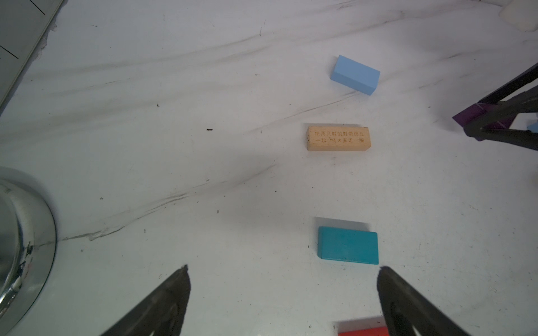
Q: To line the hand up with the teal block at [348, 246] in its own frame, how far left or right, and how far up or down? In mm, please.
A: 74 mm right and 64 mm down.
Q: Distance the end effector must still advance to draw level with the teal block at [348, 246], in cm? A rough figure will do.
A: 7 cm.
